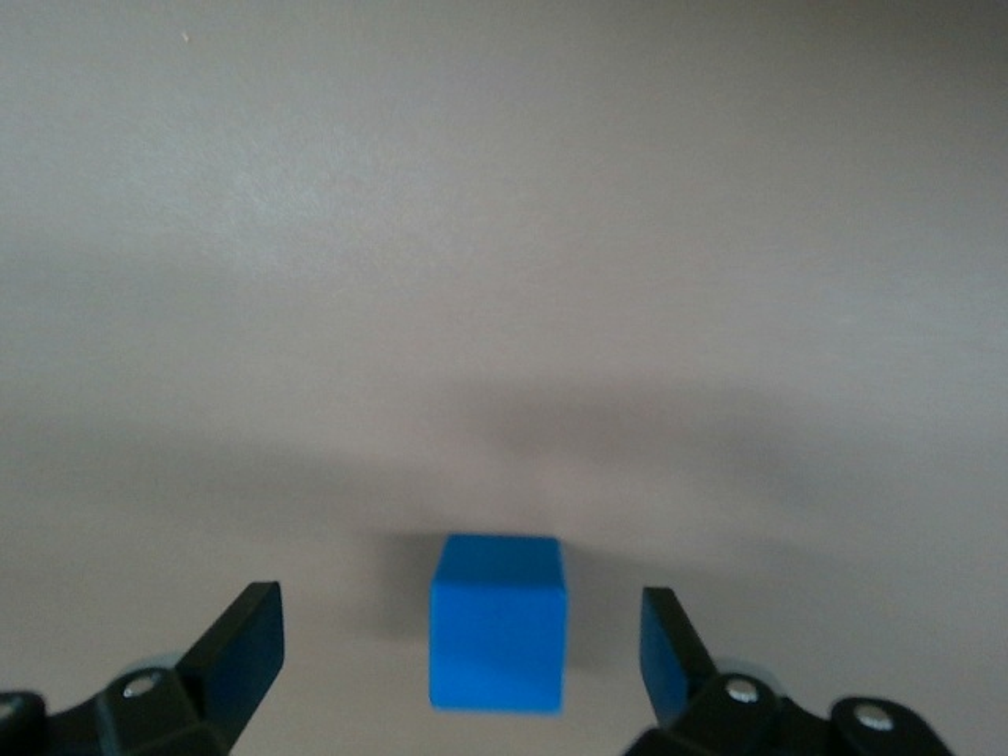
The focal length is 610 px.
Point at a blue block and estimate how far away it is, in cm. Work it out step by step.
Pixel: (496, 624)
Endpoints: (493, 710), (501, 536)
Size in the image = √((501 - 493)² + (710 - 536)²) = 174 px
Physical size ≈ 6.6 cm
Distance = focal length · physical size / size in the image = 610 · 6.6 / 174 = 23.1 cm
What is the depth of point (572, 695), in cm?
27.4
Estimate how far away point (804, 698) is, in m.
0.272
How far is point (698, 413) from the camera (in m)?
0.256
